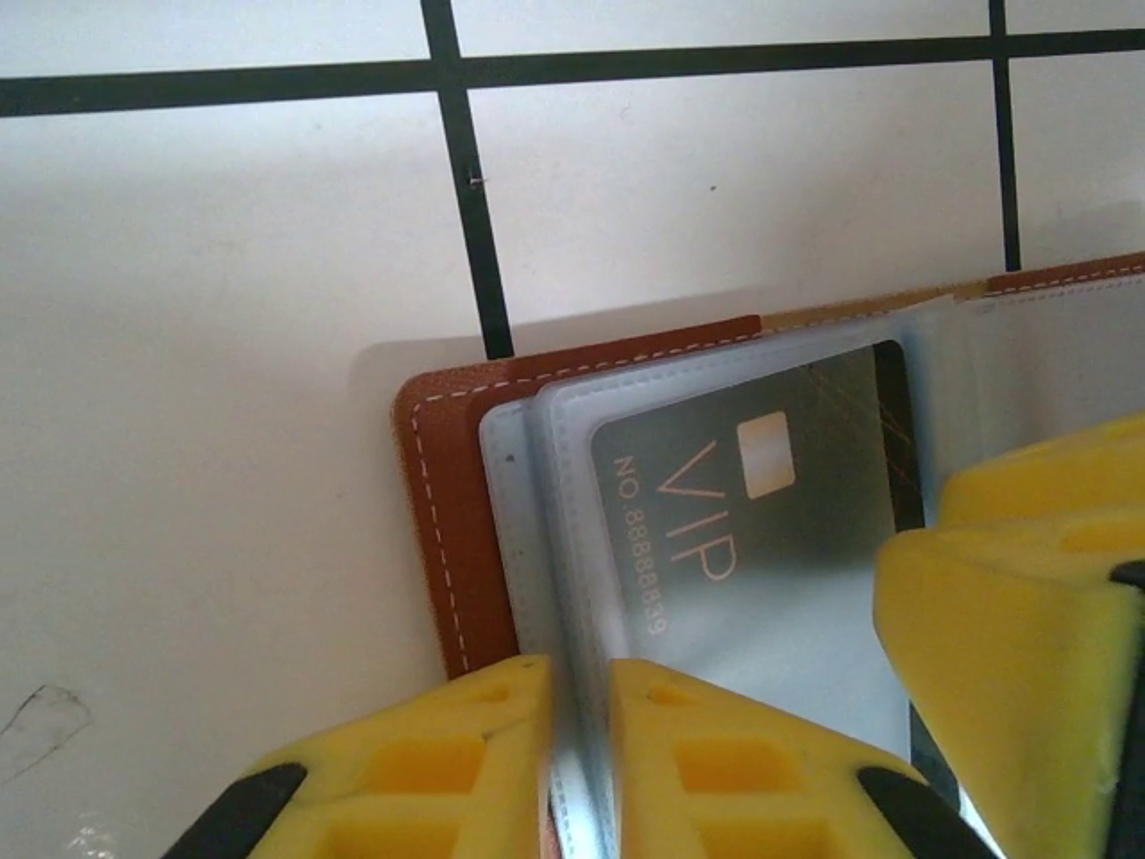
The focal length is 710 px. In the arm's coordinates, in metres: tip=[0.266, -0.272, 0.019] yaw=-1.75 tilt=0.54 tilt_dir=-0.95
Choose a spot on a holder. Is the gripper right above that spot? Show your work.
Holder: at (448, 519)
Where the gripper would land: (579, 691)
Offset right in the picture ≈ -0.016 m
Offset up in the picture ≈ 0.023 m
Picture right, in the arm's axes = (cos(yaw), sin(yaw)) = (cos(-1.75), sin(-1.75)) = (-0.178, -0.984)
Picture up, in the arm's axes = (-sin(yaw), cos(yaw)) = (0.984, -0.178)
Move = offset right × picture right + offset up × picture up = -0.016 × (-0.178, -0.984) + 0.023 × (0.984, -0.178) = (0.025, 0.012) m
Goal = tip + move = (0.266, -0.272) + (0.025, 0.012) = (0.291, -0.260) m
Distance to move = √(0.025² + 0.012²) = 0.028 m
Lined up (within 0.02 m)? 0.028 ≥ 0.02, so no
